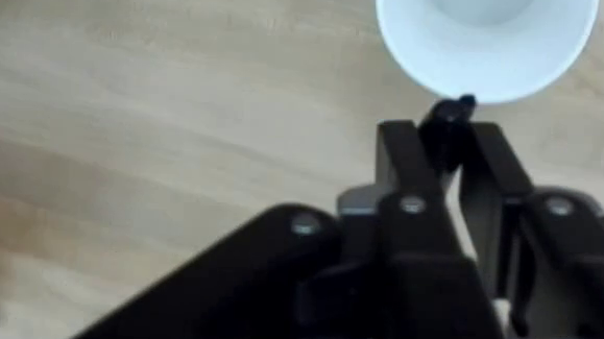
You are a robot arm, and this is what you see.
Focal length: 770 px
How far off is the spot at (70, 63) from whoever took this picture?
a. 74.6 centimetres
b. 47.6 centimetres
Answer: b
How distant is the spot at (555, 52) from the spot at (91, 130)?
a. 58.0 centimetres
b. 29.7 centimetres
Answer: b
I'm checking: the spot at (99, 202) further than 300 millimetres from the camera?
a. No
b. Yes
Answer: b
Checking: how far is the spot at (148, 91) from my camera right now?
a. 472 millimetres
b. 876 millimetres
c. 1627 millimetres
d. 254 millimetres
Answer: a
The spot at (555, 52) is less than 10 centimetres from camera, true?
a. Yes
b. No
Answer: b
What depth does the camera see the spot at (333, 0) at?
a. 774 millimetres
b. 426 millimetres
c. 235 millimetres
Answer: b
